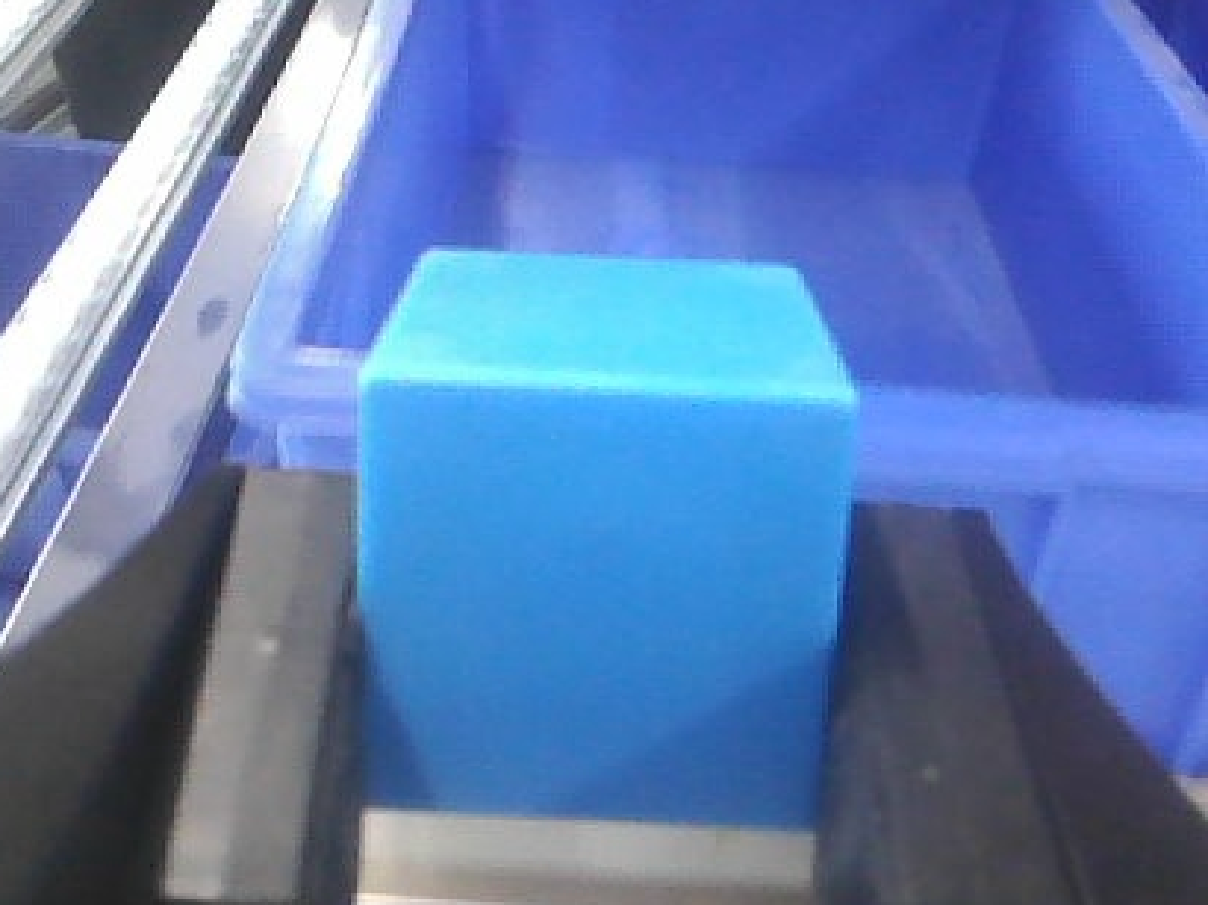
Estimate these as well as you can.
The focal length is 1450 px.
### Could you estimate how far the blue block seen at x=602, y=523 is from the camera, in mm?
Measured from the camera, the blue block seen at x=602, y=523 is 99 millimeters away.

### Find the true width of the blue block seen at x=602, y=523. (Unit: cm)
Edge to edge, the blue block seen at x=602, y=523 spans 3.3 centimeters.

